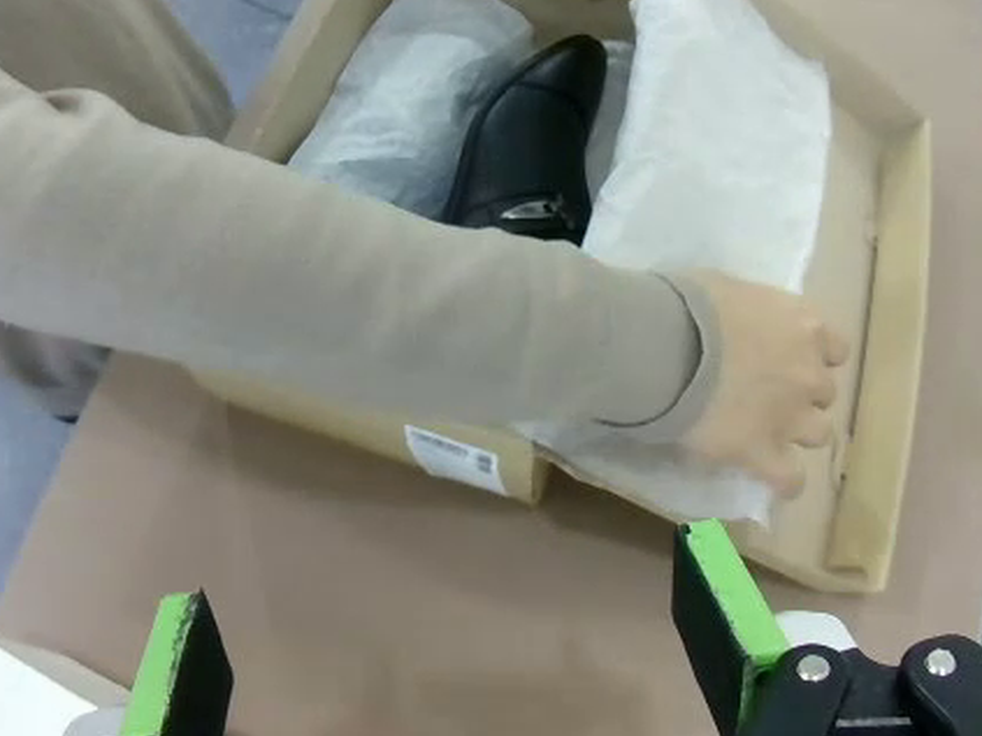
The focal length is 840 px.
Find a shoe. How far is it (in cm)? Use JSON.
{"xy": [523, 177], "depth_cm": 43.9}
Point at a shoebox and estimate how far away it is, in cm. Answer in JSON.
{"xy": [827, 539], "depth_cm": 43.9}
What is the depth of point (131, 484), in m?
0.517
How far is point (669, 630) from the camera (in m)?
0.437
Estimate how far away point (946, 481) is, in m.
0.443
